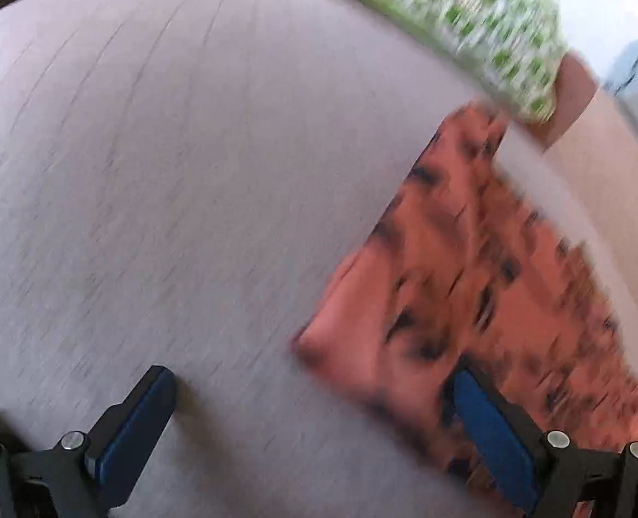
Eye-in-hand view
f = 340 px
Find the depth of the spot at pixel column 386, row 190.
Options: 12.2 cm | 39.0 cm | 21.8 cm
21.8 cm
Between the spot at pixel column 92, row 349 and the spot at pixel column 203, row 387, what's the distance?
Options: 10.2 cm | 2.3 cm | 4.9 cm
4.9 cm
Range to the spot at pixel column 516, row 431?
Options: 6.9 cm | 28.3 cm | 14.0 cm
6.9 cm
